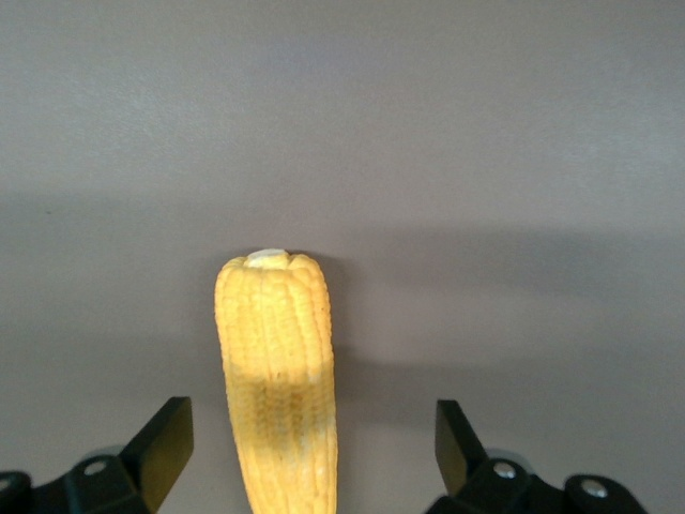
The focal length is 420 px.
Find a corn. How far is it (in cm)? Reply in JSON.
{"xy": [276, 363], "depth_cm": 17.2}
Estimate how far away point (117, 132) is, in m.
0.199
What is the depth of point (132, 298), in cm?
21.5
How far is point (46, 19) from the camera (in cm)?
19.1
